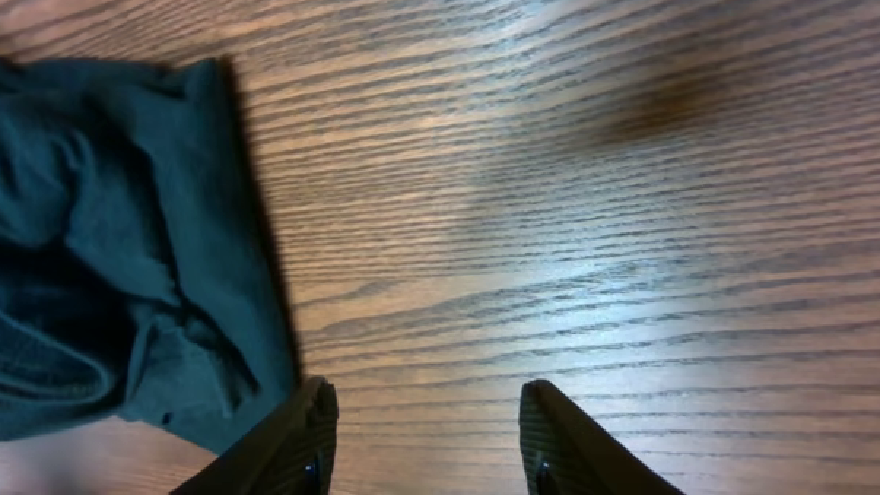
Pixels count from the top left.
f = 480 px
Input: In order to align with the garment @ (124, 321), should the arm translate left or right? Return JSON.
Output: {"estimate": "left"}
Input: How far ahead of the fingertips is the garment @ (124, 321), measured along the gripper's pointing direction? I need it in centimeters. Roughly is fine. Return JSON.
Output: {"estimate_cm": 9}
